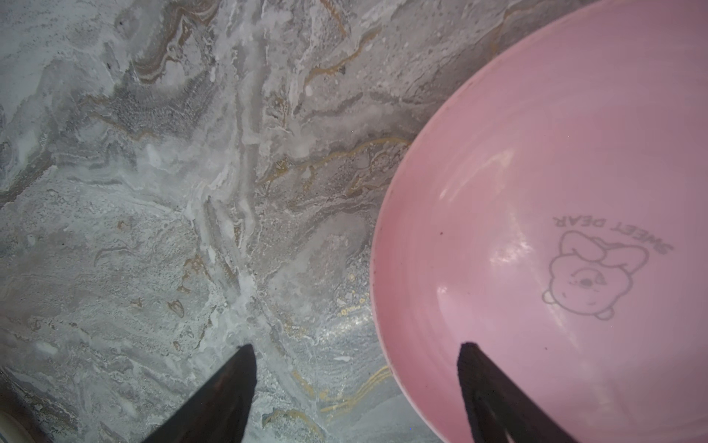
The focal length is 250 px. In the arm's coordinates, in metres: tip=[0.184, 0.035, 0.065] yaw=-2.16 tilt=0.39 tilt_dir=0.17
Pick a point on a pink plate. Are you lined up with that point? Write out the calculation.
Pink plate: pixel (539, 253)
Spot straight below the gripper: (370, 312)
Error right in the image ≈ 0.078 m
Error up in the image ≈ 0.028 m
Image right, in the arm's axes = (cos(yaw), sin(yaw)) = (cos(-2.16), sin(-2.16)) = (-0.556, -0.831)
Image up, in the arm's axes = (-sin(yaw), cos(yaw)) = (0.831, -0.556)
Move = error right × image right + error up × image up = 0.078 × (-0.556, -0.831) + 0.028 × (0.831, -0.556) = (-0.020, -0.080) m
Goal = tip + move = (0.184, 0.035) + (-0.020, -0.080) = (0.164, -0.045) m
Distance to move = √((-0.020)² + (-0.080)²) = 0.082 m
Lined up (within 0.02 m)? 0.082 ≥ 0.02, so no
